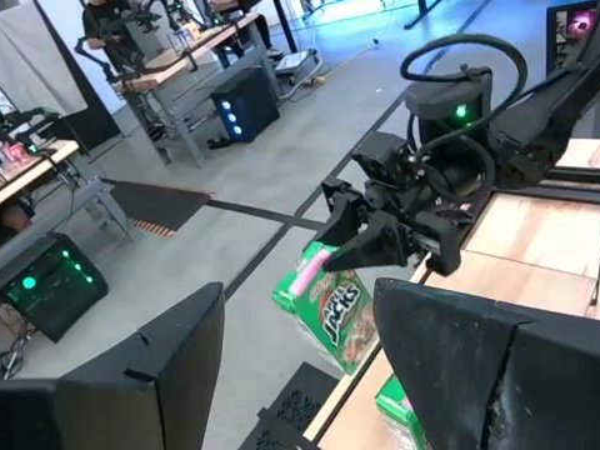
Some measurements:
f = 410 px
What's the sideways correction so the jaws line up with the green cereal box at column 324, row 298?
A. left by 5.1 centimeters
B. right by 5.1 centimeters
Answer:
B.
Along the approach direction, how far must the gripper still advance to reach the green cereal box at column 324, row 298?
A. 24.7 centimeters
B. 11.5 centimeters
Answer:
A.
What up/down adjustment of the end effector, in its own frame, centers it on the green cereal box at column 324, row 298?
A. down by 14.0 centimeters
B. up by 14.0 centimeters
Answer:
A.
